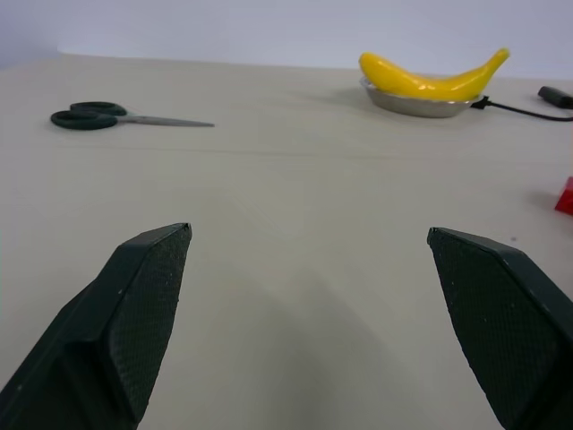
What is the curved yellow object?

A banana

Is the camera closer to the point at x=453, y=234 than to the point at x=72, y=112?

Yes

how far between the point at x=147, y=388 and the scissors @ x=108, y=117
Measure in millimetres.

About 332 mm, straight-line.

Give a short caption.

Gripper facing scissors and a banana on a table

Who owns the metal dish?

The photo can't show who owns the dish.

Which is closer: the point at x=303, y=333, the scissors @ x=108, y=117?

I'd say the point at x=303, y=333.

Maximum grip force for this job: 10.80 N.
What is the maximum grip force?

10.80 N

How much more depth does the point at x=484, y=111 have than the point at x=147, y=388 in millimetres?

That's about 410 mm.

